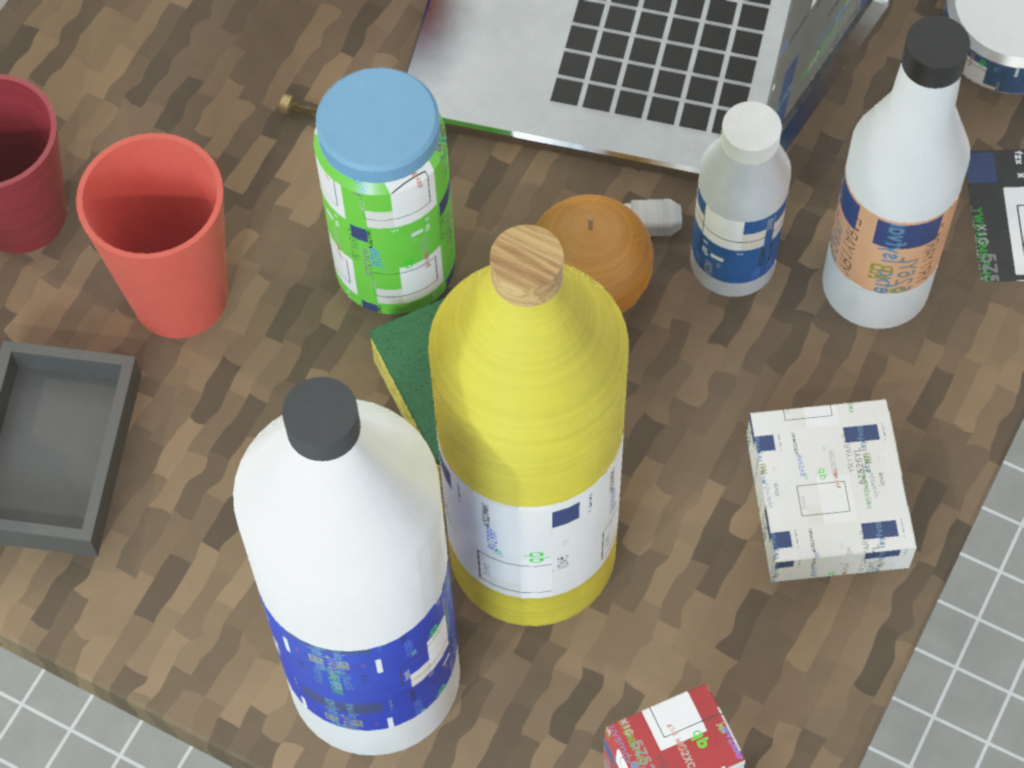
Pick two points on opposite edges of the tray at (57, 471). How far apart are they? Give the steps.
Actual span ≈ 11.3 cm
Edges: (48, 550), (72, 349)
Span in the image = √((72 − 48)² + (550 − 349)²) = 202 px
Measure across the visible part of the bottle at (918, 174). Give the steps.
Actual span ≈ 5.8 cm
Edges: (848, 157), (961, 185)
Span in the image = √((961 − 848)² + (185 − 157)²) = 116 px
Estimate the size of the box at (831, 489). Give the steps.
Actual span ≈ 9.0 cm
Edges: (817, 406), (845, 573)
Span in the image = √((845 − 817)² + (573 − 406)²) = 169 px
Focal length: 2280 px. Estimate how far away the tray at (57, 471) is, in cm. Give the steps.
Depth = focal length × actual span ÷ span in the image = 2280 × 11.3 ÷ 202 = 127.5 cm
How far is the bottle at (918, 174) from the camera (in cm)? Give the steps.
Depth = focal length × actual span ÷ span in the image = 2280 × 5.8 ÷ 116 = 114.0 cm
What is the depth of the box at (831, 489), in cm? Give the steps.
Depth = focal length × actual span ÷ span in the image = 2280 × 9.0 ÷ 169 = 121.4 cm
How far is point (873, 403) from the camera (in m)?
1.21
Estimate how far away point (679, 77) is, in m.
1.32
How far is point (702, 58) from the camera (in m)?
1.33
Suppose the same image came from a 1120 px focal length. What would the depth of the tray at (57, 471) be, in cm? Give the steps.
Depth = focal length × actual span ÷ span in the image = 1120 × 11.3 ÷ 202 = 62.7 cm
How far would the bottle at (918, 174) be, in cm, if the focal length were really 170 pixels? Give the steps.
Depth = focal length × actual span ÷ span in the image = 170 × 5.8 ÷ 116 = 8.5 cm
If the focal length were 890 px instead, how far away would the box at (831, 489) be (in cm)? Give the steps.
Depth = focal length × actual span ÷ span in the image = 890 × 9.0 ÷ 169 = 47.4 cm
